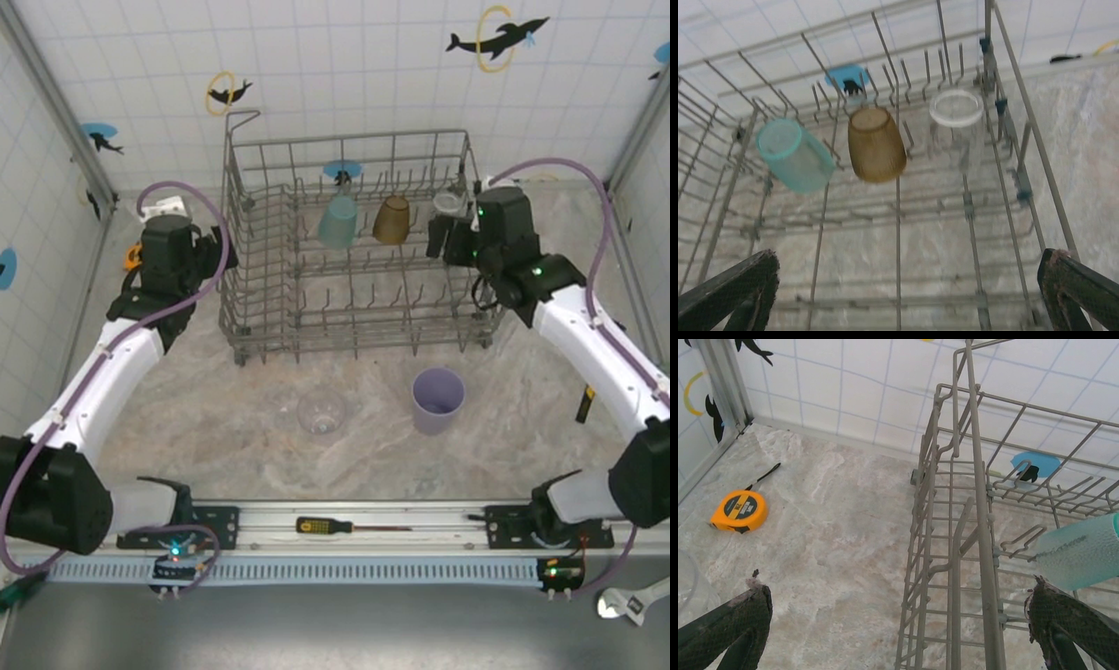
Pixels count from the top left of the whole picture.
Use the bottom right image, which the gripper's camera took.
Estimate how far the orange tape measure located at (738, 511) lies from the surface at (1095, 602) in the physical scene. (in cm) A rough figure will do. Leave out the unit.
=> 51
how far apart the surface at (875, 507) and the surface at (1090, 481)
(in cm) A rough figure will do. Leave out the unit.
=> 41
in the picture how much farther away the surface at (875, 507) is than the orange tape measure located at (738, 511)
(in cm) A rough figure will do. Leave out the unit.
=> 6
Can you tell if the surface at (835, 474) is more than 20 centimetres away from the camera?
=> yes
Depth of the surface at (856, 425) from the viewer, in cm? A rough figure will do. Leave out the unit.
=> 51
